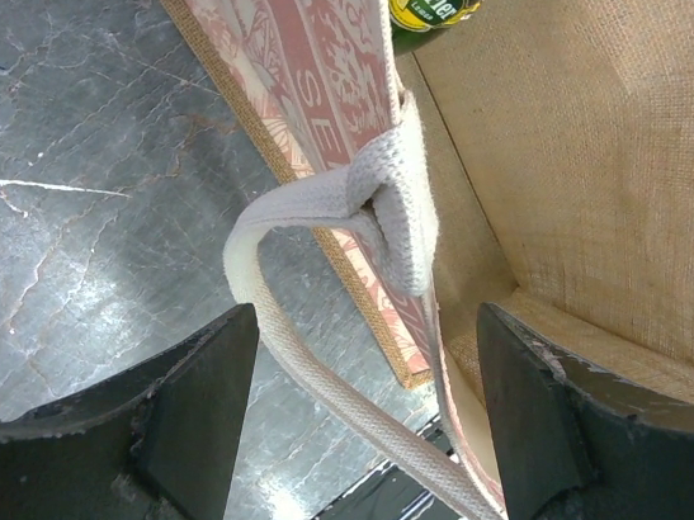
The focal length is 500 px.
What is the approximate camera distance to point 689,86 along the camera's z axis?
214 mm

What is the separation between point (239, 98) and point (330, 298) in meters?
0.15

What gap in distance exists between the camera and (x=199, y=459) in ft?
0.33

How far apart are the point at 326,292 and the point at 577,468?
0.979ft

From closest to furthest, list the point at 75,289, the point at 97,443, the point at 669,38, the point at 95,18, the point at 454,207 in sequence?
the point at 97,443, the point at 669,38, the point at 95,18, the point at 75,289, the point at 454,207

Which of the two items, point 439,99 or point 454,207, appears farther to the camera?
point 454,207

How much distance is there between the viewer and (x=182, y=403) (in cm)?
9.1

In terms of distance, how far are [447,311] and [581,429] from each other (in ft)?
1.09

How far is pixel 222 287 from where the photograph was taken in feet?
1.11

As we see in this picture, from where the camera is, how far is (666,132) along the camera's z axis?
235 millimetres

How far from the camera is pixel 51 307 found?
0.30m

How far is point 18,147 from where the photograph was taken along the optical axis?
0.28m

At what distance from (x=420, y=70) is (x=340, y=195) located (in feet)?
0.92

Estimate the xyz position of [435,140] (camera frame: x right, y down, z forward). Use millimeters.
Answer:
(67, -91, 369)

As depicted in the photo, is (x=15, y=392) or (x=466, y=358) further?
(x=466, y=358)

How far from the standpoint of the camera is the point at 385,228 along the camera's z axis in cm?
10.3

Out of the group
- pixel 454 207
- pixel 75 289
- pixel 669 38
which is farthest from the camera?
pixel 454 207

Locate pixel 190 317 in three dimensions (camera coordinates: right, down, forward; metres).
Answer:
(-0.103, 0.038, 0.334)

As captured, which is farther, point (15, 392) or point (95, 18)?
point (15, 392)

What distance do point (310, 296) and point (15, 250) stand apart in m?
0.18

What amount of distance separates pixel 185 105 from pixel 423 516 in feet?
1.30

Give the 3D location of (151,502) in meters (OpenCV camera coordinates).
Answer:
(-0.030, 0.038, 0.079)

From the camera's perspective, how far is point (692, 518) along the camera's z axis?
5.4cm
